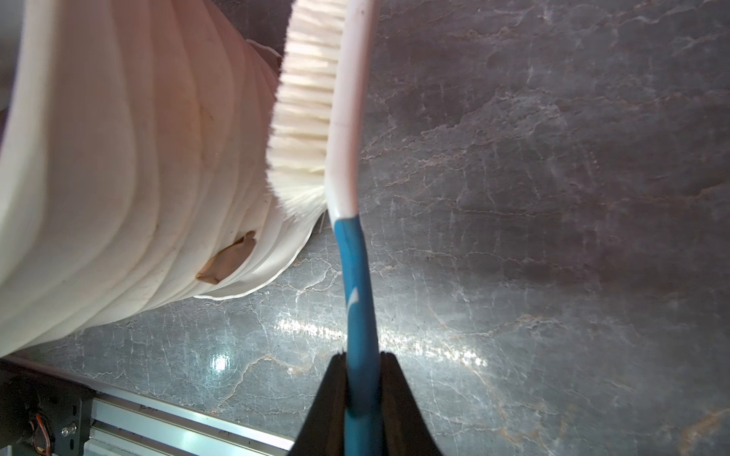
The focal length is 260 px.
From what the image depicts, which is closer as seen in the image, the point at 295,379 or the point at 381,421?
the point at 381,421

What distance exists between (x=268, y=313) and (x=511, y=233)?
215mm

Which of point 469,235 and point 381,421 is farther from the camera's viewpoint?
point 469,235

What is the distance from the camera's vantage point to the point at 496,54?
19.7cm

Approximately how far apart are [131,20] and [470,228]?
0.205 metres

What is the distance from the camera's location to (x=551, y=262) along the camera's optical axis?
0.184 m

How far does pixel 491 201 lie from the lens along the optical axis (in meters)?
0.195

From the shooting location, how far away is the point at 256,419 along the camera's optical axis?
0.237 meters

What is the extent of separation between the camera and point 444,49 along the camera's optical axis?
0.678 feet

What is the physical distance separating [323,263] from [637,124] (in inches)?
9.73

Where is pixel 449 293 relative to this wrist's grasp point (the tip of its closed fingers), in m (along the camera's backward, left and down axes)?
(-0.105, -0.064, -0.001)

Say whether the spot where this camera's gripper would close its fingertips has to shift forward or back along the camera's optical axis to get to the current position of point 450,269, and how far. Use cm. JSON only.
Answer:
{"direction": "forward", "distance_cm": 10.6}

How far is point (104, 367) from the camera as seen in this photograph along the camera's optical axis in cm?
28.6

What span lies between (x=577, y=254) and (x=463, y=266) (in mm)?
77

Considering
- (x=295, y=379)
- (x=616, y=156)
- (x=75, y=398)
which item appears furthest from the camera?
(x=75, y=398)

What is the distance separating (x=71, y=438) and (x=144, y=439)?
0.090 metres

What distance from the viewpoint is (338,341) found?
0.723 ft

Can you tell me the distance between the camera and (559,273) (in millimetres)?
182

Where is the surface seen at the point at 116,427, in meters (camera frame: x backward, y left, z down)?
(-0.282, 0.270, 0.209)

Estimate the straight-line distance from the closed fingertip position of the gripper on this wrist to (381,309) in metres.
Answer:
0.119

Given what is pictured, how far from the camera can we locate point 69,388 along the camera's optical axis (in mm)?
288

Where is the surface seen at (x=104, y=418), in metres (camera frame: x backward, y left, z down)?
(-0.283, 0.284, 0.201)

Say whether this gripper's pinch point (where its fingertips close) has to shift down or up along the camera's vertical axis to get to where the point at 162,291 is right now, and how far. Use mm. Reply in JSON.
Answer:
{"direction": "up", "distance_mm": 19}

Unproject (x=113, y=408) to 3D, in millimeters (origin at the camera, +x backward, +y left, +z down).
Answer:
(-280, 272, 188)

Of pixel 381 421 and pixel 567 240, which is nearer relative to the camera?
pixel 381 421

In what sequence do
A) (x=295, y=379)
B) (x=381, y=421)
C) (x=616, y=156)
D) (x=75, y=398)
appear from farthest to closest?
(x=75, y=398), (x=295, y=379), (x=616, y=156), (x=381, y=421)

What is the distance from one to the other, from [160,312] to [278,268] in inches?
6.11
